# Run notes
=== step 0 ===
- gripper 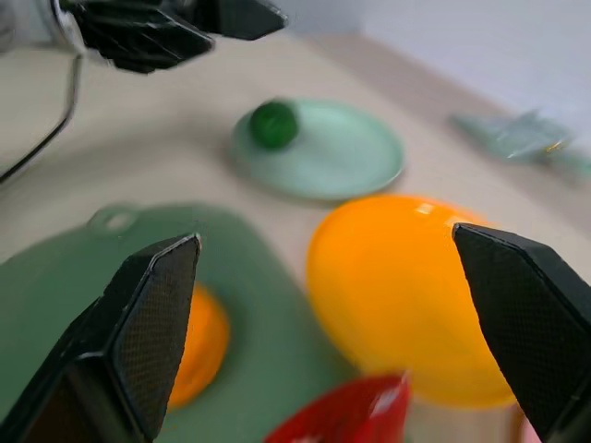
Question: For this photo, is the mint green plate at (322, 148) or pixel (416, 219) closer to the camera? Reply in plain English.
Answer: In the comparison between the mint green plate at (322, 148) and pixel (416, 219), the closer to the camera is pixel (416, 219).

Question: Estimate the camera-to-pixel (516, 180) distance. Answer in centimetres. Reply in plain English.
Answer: The z-distance from the camera to pixel (516, 180) is 43.4 cm.

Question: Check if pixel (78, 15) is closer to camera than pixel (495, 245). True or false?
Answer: false

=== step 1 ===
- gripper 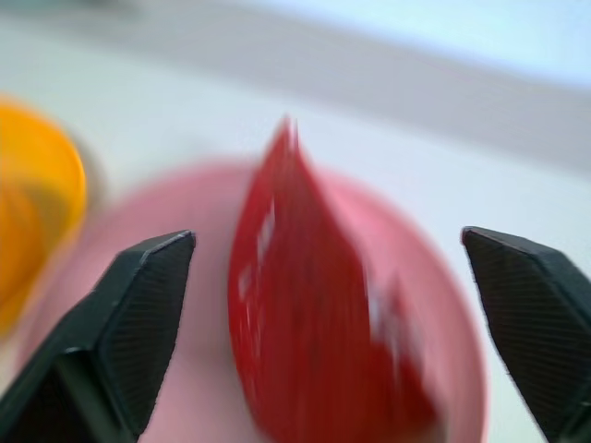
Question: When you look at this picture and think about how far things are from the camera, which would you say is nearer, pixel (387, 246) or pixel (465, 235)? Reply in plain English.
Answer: In the comparison between pixel (387, 246) and pixel (465, 235), the closer to the camera is pixel (465, 235).

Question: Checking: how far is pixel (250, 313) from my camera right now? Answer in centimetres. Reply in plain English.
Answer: From where the picture was taken, pixel (250, 313) is about 15.6 cm away.

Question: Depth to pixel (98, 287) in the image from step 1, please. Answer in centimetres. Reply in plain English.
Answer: Along the camera's viewing axis, pixel (98, 287) in the image from step 1 is 6.6 cm out.

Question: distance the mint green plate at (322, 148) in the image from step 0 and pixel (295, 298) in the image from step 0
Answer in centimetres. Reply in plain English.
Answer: The estimated distance from pixel (295, 298) in the image from step 0 to the mint green plate at (322, 148) in the image from step 0 is 21.8 cm.

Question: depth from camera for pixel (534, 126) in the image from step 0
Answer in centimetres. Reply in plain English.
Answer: Along the camera's viewing axis, pixel (534, 126) in the image from step 0 is 52.2 cm out.

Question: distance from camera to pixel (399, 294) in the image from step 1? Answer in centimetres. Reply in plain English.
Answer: The distance from the camera to pixel (399, 294) in the image from step 1 is 17.0 cm.

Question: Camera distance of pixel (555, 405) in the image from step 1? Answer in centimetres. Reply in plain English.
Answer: Pixel (555, 405) in the image from step 1 is at a depth of 6.6 cm.

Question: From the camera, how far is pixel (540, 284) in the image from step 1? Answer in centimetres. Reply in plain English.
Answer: The depth of pixel (540, 284) in the image from step 1 is 6.9 cm.

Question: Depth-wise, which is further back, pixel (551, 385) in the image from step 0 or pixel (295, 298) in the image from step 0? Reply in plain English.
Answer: Looking at pixel (551, 385) in the image from step 0 and pixel (295, 298) in the image from step 0, the one further back is pixel (295, 298) in the image from step 0.

